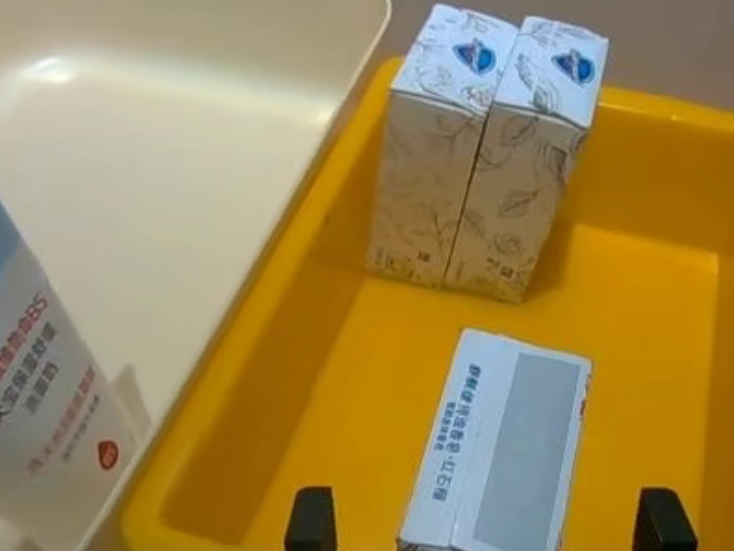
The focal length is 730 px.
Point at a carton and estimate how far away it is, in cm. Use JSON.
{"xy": [544, 104], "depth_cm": 24.8}
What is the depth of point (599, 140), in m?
0.318
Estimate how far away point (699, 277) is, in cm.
34.3
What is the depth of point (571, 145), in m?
0.252
